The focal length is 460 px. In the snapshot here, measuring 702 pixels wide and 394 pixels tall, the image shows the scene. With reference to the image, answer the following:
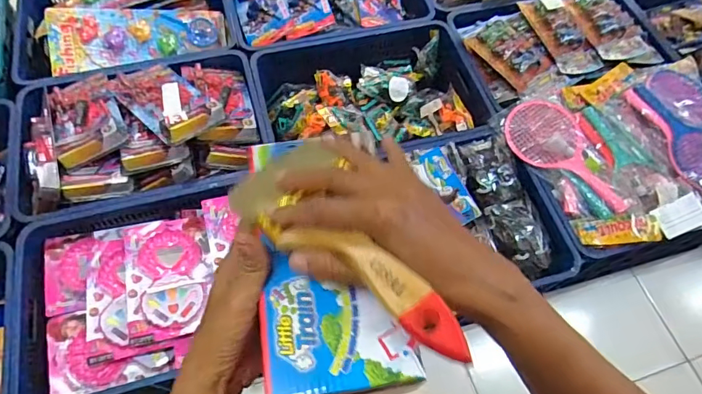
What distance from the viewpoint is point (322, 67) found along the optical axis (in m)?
1.43

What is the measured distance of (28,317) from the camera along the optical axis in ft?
3.21

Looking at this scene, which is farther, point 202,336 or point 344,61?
point 344,61

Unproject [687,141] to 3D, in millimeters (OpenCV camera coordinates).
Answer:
(891, -146, 1235)

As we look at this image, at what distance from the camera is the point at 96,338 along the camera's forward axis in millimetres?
970

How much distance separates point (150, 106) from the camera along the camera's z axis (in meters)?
1.11

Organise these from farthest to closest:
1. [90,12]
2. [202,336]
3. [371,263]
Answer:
[90,12], [202,336], [371,263]

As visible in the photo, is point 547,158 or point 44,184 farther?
point 547,158

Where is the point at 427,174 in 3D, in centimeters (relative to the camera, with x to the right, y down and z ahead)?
(17.6, -5.2, 106.8)

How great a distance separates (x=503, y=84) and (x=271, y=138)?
2.267 feet

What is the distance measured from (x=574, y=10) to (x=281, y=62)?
0.92 m

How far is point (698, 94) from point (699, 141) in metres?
0.22

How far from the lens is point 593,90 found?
1292 millimetres

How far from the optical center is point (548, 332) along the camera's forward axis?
0.26 meters

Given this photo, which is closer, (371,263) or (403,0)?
(371,263)

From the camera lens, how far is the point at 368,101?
1.47 m

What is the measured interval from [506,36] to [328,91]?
21.91 inches

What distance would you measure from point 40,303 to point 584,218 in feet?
4.17

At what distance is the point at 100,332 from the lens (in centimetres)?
97.1

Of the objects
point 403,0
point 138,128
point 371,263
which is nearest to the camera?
point 371,263

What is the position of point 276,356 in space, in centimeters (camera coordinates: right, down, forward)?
(-4.5, 9.6, 27.9)

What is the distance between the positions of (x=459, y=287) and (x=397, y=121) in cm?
121.0

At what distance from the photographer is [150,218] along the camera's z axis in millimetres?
1145
